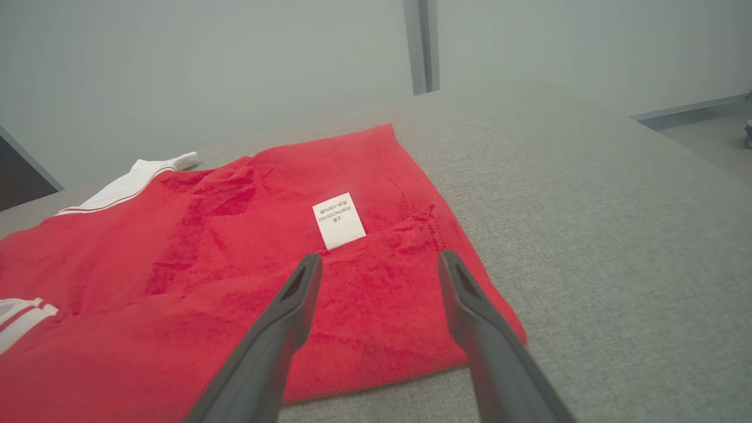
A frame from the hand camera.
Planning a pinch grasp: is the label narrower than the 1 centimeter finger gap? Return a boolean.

False

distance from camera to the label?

Roughly 17.5 centimeters

